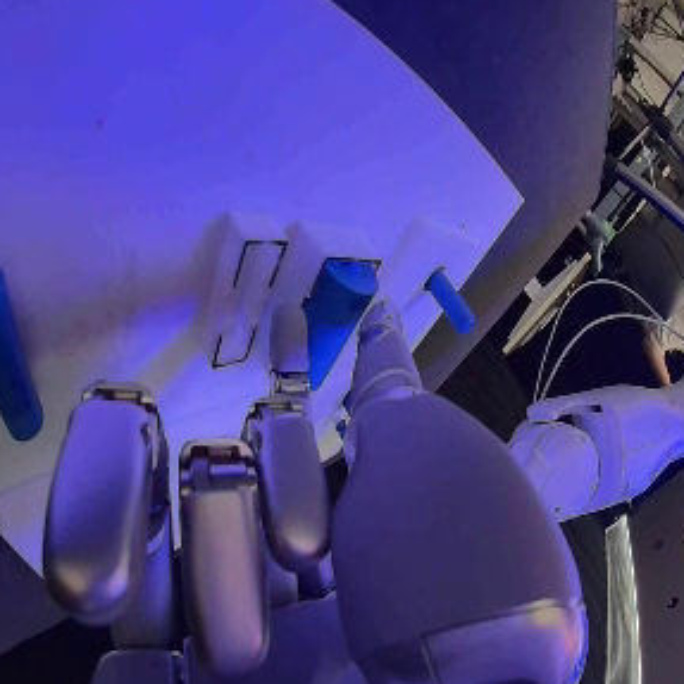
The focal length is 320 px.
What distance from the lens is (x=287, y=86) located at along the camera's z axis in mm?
90

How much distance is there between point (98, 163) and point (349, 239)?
0.102m

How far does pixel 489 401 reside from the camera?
72.41 inches

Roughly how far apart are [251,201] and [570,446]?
0.299m

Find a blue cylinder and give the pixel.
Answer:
[1, 346]

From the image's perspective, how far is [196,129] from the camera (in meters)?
0.081

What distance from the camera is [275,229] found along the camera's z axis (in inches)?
4.54

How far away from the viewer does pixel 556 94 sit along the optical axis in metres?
0.186

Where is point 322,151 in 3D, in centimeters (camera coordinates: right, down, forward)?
(-0.7, -5.8, 11.5)

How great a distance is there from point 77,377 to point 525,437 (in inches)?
13.34

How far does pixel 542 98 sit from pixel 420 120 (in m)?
0.129

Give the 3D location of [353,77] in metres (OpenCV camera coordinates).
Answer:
(0.004, -0.075, 0.101)

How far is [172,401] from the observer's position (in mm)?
148

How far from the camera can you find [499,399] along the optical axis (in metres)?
1.939

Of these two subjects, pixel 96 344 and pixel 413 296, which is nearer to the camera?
pixel 96 344

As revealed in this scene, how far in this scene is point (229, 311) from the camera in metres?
0.120

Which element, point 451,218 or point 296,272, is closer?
point 296,272
